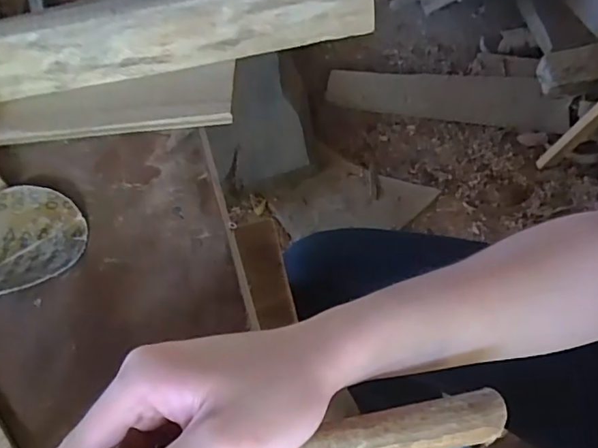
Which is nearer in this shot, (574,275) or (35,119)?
(574,275)

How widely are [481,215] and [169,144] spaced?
3.072 ft

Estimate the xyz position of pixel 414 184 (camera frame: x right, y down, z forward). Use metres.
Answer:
(0.276, -0.093, 1.271)

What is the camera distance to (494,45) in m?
1.48

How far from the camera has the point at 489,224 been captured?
1192mm

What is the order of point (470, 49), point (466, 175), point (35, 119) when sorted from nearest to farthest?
point (35, 119), point (466, 175), point (470, 49)

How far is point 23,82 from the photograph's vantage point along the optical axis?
0.44 m

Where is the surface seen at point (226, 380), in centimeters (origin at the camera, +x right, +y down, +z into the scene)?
(-3.2, 6.9, 22.9)

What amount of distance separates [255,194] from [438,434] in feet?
3.61

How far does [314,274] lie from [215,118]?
208 millimetres

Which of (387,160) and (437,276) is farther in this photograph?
(387,160)

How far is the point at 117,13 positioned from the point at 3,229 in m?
0.19

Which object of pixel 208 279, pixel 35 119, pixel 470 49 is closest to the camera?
pixel 208 279

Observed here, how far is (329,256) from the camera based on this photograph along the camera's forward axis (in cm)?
56.0

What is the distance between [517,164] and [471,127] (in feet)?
0.53

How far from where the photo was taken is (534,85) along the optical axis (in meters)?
1.33

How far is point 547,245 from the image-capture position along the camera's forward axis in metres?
0.34

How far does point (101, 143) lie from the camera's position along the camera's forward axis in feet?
1.40

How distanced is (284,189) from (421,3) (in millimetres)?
694

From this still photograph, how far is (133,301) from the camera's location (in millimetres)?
338

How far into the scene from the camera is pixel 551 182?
4.014 ft

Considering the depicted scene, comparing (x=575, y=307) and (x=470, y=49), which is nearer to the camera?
(x=575, y=307)

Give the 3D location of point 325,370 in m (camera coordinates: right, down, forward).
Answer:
(0.013, 0.070, 0.246)
